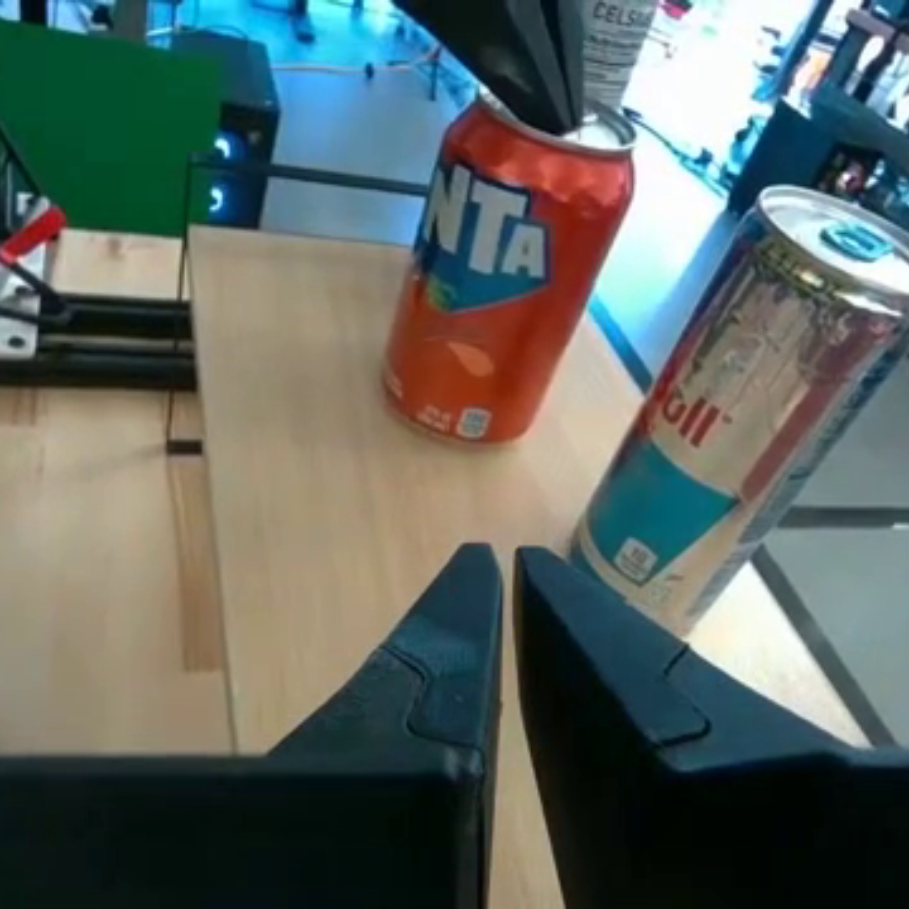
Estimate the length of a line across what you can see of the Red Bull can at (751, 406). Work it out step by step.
True size ≈ 4.7 cm
Edges: (674, 354), (821, 453)
Size in pixels = √((821 − 674)² + (453 − 354)²) = 177 px
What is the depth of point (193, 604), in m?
0.404
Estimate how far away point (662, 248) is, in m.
3.058
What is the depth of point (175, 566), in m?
0.418
